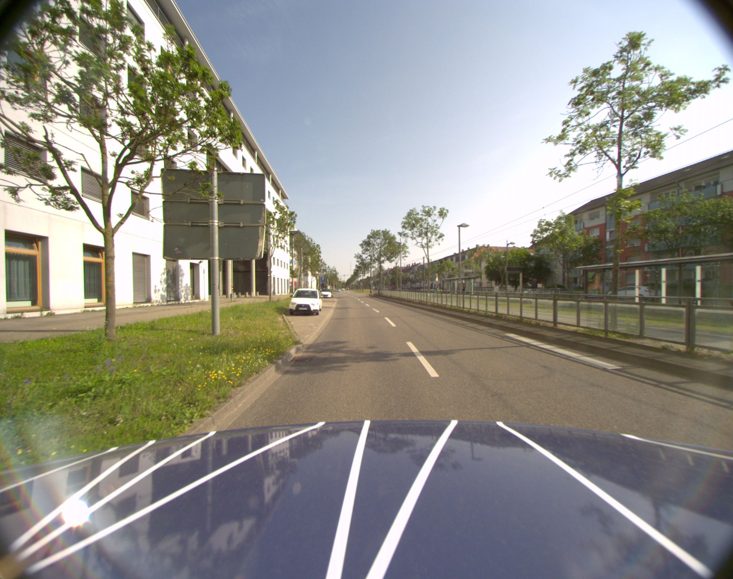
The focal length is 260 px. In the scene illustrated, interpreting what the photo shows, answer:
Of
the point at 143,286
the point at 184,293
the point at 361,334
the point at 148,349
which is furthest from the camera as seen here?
the point at 184,293

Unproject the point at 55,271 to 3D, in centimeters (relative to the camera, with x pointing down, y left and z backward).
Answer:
(-86, 1274, -1048)

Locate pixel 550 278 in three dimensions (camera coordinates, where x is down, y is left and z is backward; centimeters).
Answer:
(-321, -4133, -5835)

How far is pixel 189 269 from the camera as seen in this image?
19.6 m

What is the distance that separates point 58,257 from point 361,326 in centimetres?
1284

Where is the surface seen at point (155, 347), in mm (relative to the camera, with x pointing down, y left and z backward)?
(1269, 4927, -5963)

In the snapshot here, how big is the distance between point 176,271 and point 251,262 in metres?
15.1

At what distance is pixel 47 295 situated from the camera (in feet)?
33.7

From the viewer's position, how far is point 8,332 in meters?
7.45

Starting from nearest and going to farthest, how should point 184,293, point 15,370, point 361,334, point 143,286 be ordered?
1. point 15,370
2. point 361,334
3. point 143,286
4. point 184,293

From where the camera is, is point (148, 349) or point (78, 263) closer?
point (148, 349)

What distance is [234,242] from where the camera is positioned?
738 centimetres

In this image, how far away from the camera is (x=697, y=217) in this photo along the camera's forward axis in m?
22.9

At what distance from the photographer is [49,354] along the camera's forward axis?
4.93 m

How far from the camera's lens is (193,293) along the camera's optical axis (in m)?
21.0

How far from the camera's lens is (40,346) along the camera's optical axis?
5480 millimetres

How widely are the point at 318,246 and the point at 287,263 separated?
26.2 meters

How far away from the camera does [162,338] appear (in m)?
6.81

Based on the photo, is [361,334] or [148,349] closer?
[148,349]

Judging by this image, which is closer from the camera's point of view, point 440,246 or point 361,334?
point 361,334

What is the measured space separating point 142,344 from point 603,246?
140 feet

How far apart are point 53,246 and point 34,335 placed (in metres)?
5.73

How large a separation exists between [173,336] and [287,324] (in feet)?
15.6
